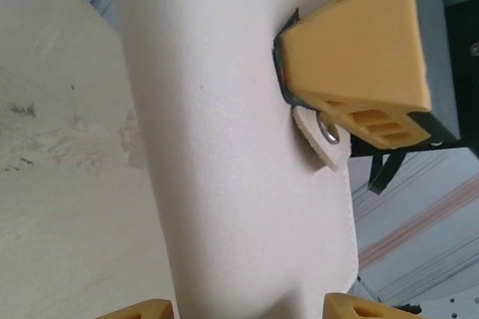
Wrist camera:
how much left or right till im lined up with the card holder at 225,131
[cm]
Left by 0.4 centimeters
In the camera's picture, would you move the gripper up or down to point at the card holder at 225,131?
Up
